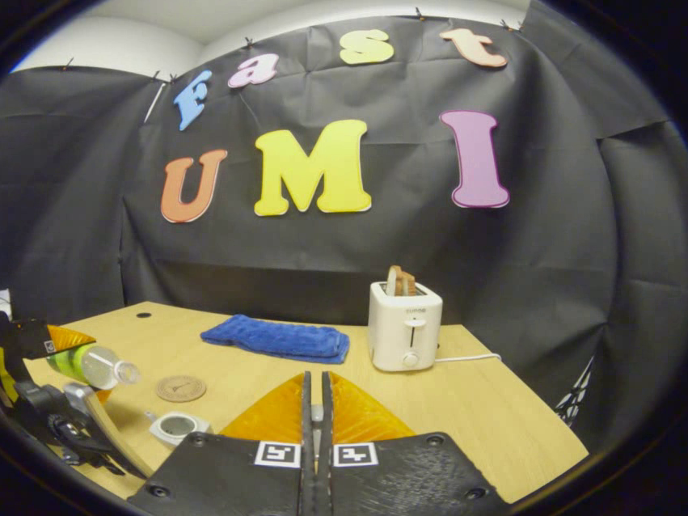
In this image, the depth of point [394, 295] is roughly 55.0 cm.
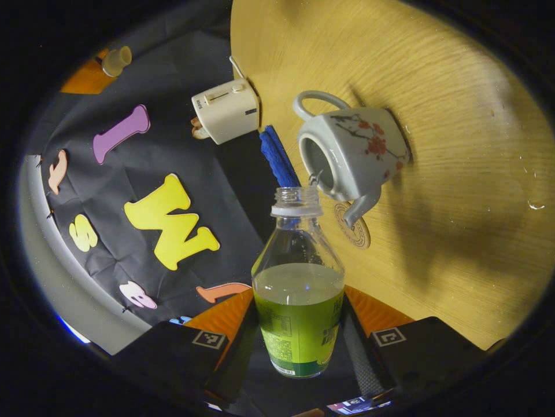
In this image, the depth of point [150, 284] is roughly 66.0 cm.
